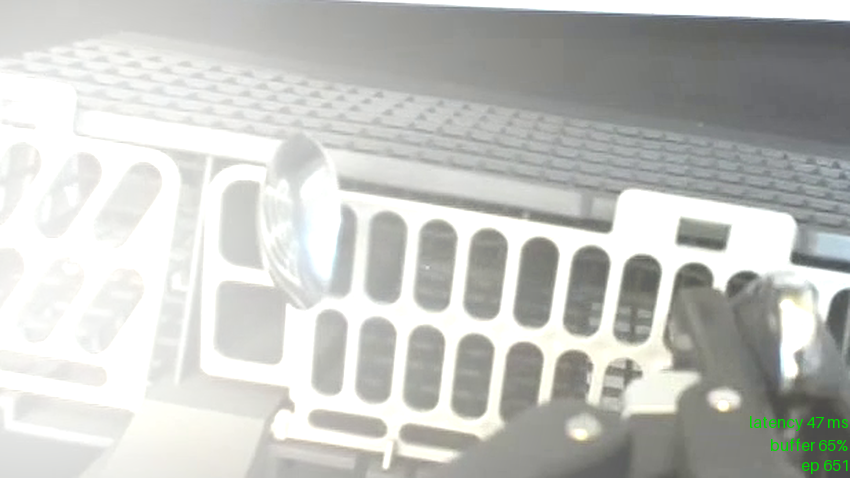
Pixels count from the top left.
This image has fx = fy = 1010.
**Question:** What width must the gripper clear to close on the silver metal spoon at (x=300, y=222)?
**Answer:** 17 mm

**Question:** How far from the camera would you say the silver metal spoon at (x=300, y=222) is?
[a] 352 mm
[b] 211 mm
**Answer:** b

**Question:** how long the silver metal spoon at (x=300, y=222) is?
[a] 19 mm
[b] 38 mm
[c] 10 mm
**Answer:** b

